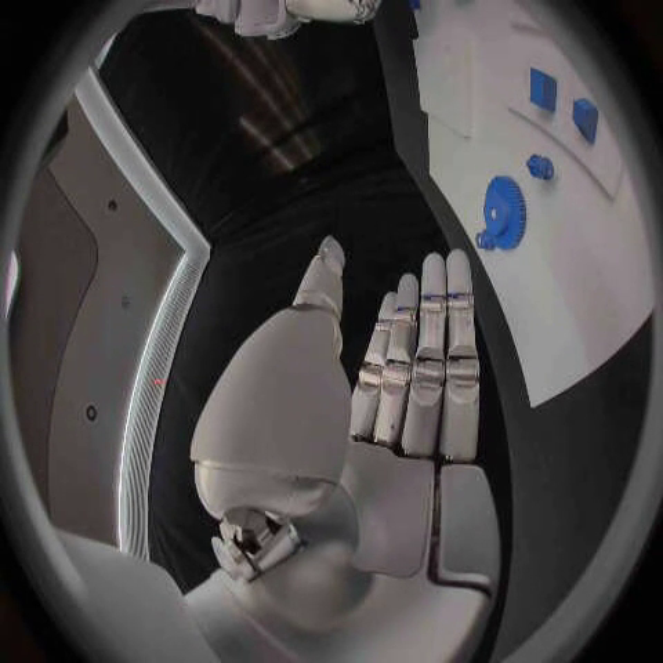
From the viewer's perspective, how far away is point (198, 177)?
3.316 ft

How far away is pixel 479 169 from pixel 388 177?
3.263ft

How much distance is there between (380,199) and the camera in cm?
88.9

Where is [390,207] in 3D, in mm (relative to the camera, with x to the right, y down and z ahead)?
(285, -505, 846)

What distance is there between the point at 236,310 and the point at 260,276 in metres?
0.215

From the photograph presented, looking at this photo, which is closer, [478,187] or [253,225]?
[478,187]

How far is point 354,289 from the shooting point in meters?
0.774

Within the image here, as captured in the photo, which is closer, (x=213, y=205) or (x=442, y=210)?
(x=442, y=210)

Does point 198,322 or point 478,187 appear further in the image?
point 198,322

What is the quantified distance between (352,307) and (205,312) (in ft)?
3.691

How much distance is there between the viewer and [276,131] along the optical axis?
851 millimetres

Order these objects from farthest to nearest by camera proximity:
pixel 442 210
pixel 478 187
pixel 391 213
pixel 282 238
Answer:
pixel 282 238
pixel 391 213
pixel 442 210
pixel 478 187

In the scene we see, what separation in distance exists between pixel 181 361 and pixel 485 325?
1.672 meters

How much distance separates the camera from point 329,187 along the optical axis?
108.5 centimetres

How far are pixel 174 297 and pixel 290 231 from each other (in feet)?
3.576

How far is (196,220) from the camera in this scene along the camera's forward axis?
4.249 feet

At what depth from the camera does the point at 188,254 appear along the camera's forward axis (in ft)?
4.267

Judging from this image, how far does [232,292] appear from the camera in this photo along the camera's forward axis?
1.123m

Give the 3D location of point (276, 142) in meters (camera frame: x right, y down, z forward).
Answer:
(-0.352, -0.941, 0.906)

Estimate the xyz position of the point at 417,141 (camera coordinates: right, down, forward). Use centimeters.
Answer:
(16.2, -29.5, 26.8)

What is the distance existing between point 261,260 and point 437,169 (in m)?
1.074

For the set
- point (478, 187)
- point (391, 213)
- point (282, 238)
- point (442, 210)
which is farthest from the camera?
point (282, 238)

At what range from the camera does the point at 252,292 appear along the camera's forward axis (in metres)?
1.037
